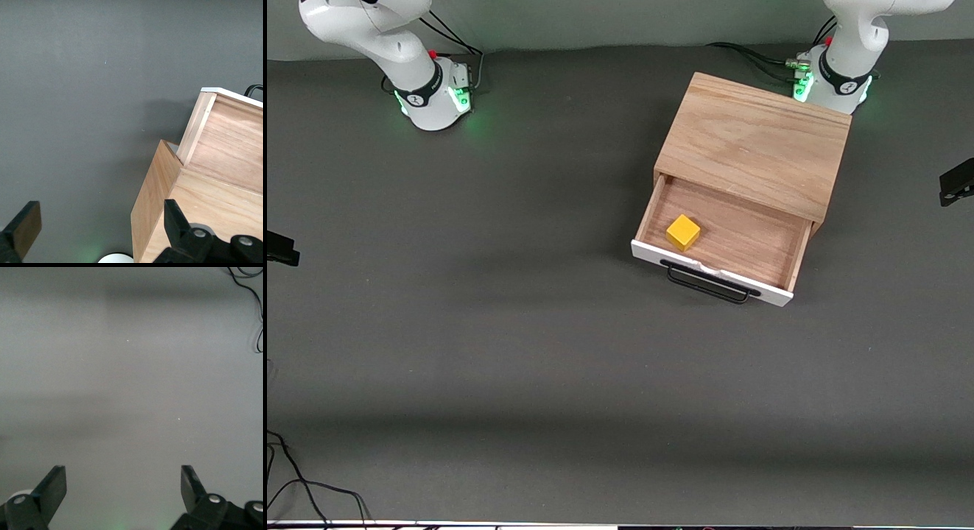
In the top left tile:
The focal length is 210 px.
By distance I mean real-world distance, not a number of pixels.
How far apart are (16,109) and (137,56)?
1.164ft

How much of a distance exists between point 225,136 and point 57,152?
43.3cm

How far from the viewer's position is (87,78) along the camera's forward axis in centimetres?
54.7

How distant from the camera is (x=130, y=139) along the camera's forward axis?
1.946 ft

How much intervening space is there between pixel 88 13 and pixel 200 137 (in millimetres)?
395

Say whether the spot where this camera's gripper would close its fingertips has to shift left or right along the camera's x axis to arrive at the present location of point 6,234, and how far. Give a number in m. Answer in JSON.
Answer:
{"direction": "left", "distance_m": 0.045}

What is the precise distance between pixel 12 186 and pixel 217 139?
0.58 m

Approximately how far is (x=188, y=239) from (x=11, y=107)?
585mm

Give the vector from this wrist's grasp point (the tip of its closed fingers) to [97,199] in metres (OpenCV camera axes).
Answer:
(-0.081, 0.141, 0.473)

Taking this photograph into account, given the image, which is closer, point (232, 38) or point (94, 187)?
point (232, 38)

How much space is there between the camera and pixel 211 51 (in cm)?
54.5

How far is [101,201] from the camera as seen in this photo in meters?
0.64

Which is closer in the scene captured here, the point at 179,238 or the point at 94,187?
the point at 179,238

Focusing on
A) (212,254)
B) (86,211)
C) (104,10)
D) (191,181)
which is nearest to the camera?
(212,254)

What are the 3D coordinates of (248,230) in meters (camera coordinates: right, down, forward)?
(0.229, 0.195, 0.428)

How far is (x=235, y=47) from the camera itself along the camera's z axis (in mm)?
546

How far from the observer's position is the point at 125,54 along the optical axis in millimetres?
537

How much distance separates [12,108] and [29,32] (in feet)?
0.67

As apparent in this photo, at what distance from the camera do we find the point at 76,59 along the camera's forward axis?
0.53 metres

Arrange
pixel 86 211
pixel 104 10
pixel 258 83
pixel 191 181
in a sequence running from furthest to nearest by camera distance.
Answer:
pixel 86 211 → pixel 258 83 → pixel 104 10 → pixel 191 181

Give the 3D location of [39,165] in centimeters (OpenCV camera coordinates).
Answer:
(-26.8, 10.0, 60.1)

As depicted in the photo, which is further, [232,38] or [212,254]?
[232,38]

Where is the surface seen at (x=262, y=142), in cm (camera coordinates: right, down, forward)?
(28.5, 2.5, 48.0)

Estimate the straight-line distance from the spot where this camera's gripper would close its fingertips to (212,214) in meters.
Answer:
0.32

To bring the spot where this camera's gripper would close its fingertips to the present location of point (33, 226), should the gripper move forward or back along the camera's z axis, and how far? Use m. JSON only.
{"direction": "back", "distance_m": 0.028}

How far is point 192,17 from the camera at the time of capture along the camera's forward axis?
0.52m

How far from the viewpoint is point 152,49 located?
0.54m
